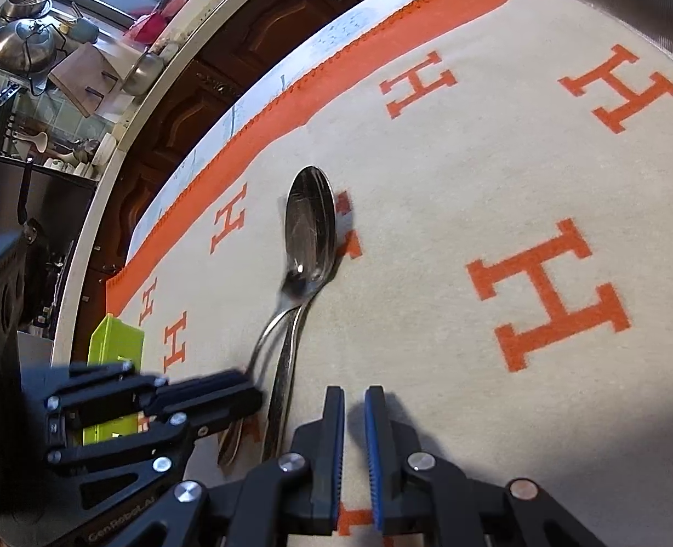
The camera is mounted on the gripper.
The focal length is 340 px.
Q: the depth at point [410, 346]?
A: 12.5 cm
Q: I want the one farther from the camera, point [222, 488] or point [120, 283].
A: point [120, 283]
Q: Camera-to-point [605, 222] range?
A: 8.9 cm
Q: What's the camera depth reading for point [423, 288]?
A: 13.0 cm
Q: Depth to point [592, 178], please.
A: 9.6 cm
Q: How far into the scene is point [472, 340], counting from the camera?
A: 11.0 cm
